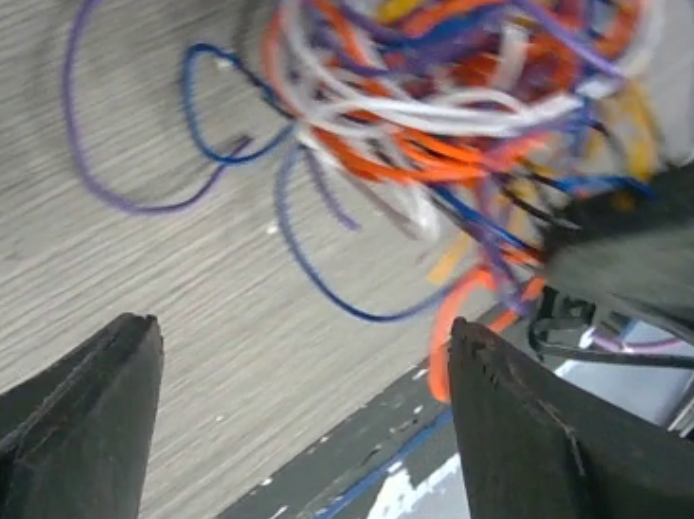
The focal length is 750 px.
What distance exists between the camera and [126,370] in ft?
0.393

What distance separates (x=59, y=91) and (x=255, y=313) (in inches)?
4.27

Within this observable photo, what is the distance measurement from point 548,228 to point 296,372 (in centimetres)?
15.3

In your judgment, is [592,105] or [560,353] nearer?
[592,105]

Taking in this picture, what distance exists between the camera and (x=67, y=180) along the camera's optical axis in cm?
17.2

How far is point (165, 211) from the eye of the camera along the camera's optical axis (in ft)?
0.648

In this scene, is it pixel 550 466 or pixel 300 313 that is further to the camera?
pixel 300 313

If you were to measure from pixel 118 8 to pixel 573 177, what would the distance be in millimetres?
102

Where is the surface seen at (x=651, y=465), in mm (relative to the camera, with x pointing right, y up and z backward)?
(30, -20, -75)

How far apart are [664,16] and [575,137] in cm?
22.9

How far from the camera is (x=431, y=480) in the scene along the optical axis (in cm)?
43.4

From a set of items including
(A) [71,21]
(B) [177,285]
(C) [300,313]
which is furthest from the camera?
(C) [300,313]

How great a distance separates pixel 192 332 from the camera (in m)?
0.231

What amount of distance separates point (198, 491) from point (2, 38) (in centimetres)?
19.0

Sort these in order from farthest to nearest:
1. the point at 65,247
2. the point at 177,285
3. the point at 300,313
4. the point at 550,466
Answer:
the point at 300,313 > the point at 177,285 > the point at 65,247 > the point at 550,466

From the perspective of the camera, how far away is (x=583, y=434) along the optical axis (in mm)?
86

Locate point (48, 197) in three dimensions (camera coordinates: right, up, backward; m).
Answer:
(-0.070, 0.014, -0.171)

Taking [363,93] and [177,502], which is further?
[177,502]

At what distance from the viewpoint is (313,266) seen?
254 mm

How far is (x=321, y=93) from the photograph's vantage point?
0.460 ft

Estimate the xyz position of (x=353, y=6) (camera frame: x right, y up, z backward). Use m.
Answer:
(0.001, 0.046, -0.133)

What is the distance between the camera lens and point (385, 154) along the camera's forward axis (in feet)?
0.453

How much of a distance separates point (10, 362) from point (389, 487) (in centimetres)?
25.5
